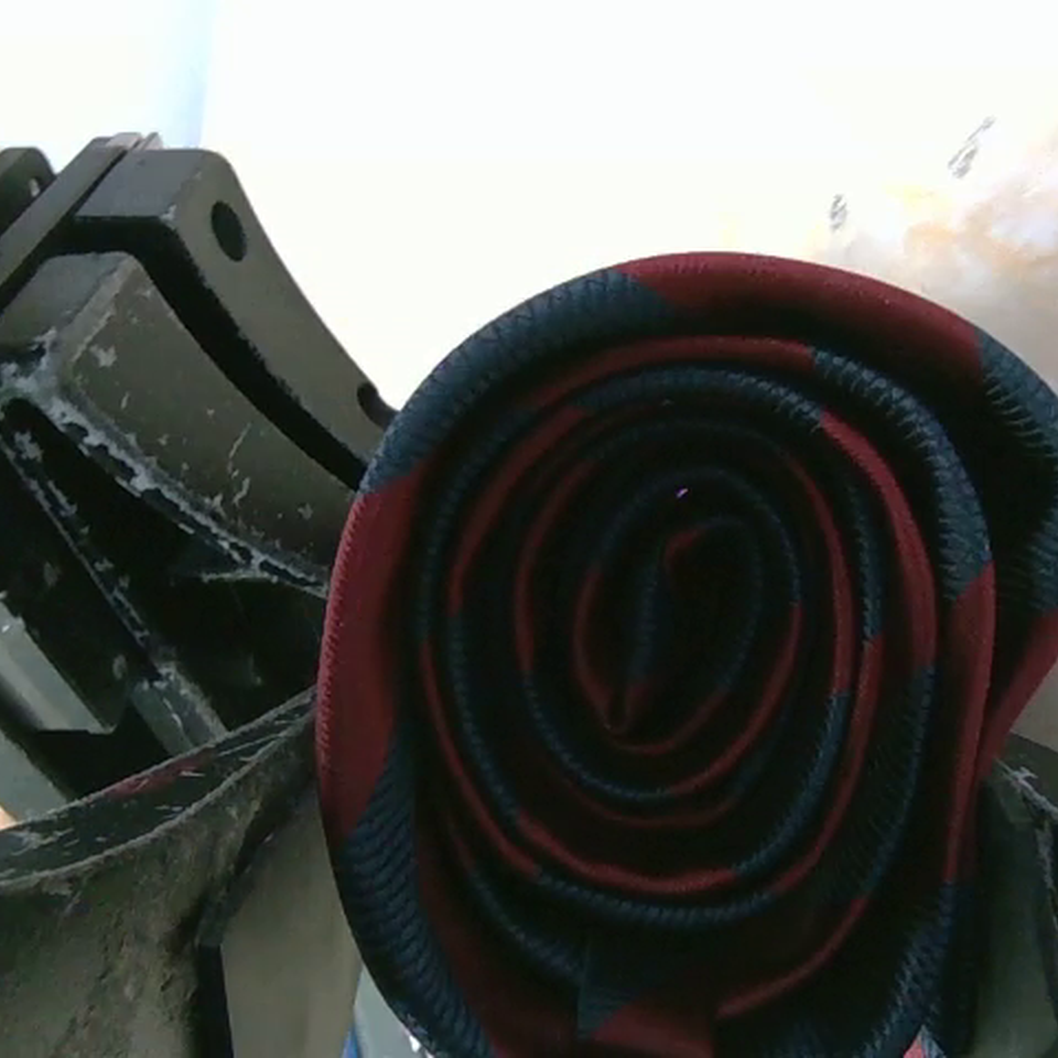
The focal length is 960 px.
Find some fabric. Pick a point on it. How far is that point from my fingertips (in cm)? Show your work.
Where the fingertips would meet: at (632, 667), depth ~ 14.9 cm
Fabric: at (717, 549), depth ~ 10.8 cm
Ahead = object depth - fingertip depth = 10.8 - 14.9 = -4.1 cm
Right of the fingertips ~ 1.1 cm
Down from the fingertips ~ -1.9 cm
Total distance = sqrt(ahead**2 + right**2 + down**2) = sqrt((-4.1)**2 + 1.1**2 + (-1.9)**2) = 4.7 cm
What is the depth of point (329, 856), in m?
0.10
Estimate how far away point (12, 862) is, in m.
0.07
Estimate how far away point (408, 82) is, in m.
0.30
